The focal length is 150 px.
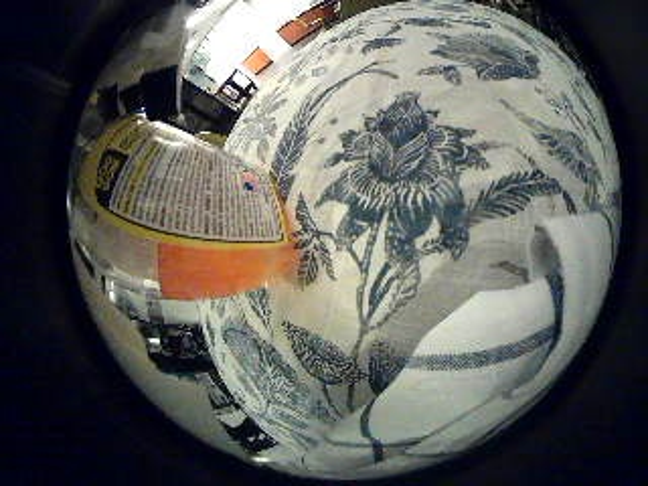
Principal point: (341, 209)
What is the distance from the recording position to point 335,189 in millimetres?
73

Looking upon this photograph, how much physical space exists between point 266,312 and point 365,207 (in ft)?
0.282

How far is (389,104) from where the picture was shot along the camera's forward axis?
0.071 m

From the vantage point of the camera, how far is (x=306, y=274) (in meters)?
0.068

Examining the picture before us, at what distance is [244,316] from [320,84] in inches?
7.62

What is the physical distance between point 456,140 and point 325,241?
7.2 centimetres

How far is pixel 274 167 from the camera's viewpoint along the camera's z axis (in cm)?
10.3

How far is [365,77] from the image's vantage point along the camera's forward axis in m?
0.086

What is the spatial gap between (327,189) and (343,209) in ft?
0.048

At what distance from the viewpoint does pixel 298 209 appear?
0.264 ft

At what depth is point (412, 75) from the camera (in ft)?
0.229

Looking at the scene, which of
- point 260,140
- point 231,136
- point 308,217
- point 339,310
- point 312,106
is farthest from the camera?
point 231,136

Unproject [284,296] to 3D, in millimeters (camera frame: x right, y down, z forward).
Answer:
(-32, 50, 70)

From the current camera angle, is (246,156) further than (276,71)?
No

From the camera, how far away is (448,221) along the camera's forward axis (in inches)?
1.85

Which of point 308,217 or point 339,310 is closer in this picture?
point 339,310

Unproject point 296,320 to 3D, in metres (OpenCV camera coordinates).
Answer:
(-0.024, 0.060, 0.063)

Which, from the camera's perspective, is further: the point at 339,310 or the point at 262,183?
the point at 262,183

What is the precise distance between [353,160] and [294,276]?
0.065 m

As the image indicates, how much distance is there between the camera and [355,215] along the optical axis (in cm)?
6.4

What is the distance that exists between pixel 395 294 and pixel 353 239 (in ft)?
0.088

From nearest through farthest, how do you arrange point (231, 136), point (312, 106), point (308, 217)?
point (308, 217) → point (312, 106) → point (231, 136)

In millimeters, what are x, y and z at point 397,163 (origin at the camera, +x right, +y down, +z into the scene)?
(23, -17, 62)
